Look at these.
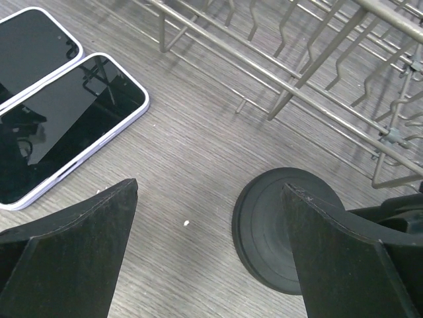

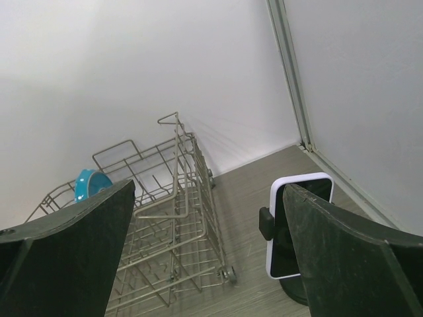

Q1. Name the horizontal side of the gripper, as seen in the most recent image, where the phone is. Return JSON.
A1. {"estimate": "right"}

